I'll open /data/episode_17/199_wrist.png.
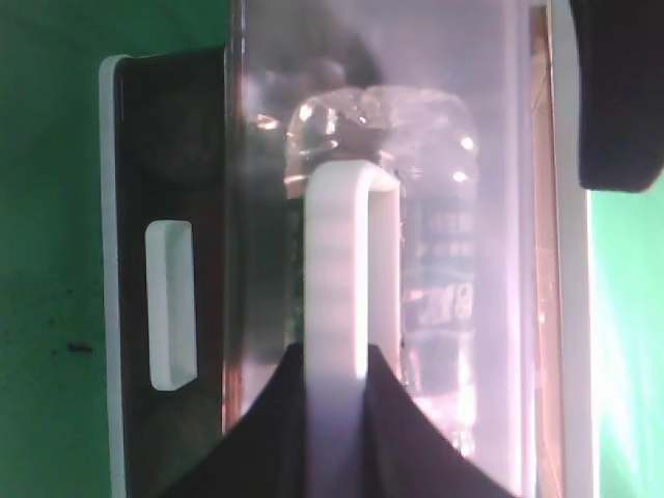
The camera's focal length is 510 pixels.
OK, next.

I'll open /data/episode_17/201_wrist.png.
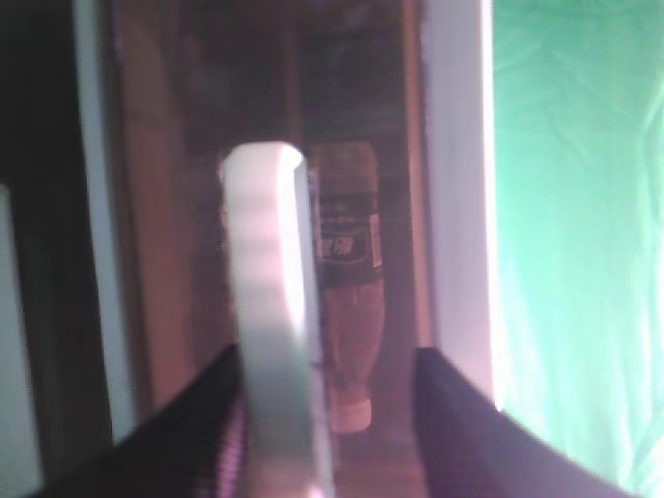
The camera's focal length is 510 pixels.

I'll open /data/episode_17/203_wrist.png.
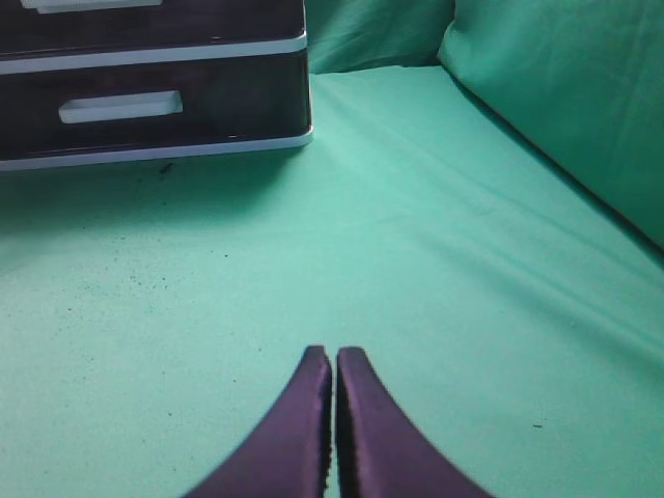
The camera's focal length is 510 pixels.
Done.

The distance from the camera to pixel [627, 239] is 35 centimetres.
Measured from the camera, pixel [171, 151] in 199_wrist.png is 32 centimetres away.
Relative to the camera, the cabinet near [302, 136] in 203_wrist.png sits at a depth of 48 centimetres.
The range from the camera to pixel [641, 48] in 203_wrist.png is 33 centimetres.
